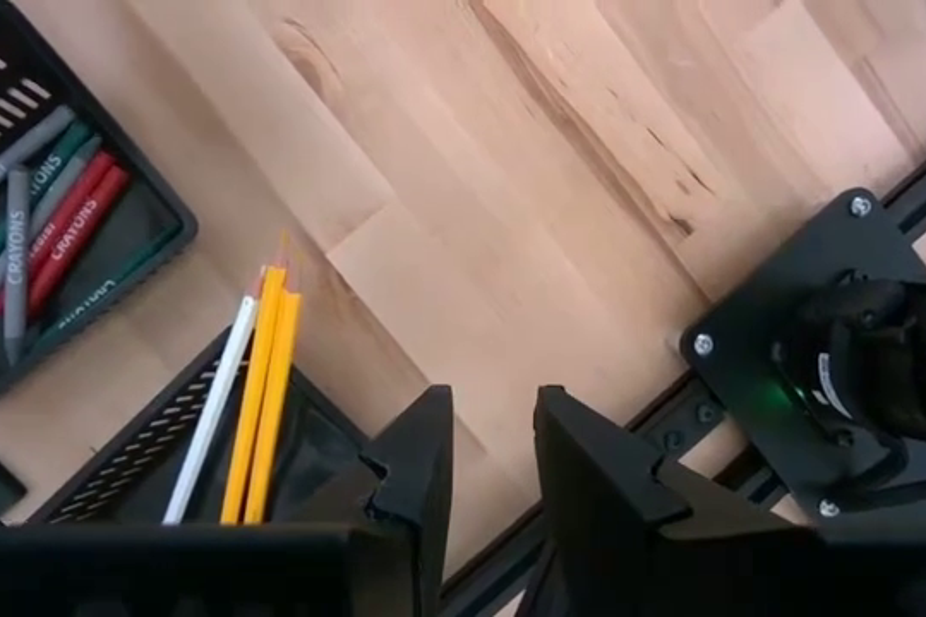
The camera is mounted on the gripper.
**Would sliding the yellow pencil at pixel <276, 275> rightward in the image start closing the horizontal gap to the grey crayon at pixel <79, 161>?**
No.

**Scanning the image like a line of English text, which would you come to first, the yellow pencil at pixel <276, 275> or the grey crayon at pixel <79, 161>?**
The grey crayon.

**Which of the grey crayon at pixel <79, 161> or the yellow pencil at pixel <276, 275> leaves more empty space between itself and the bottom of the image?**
The grey crayon.

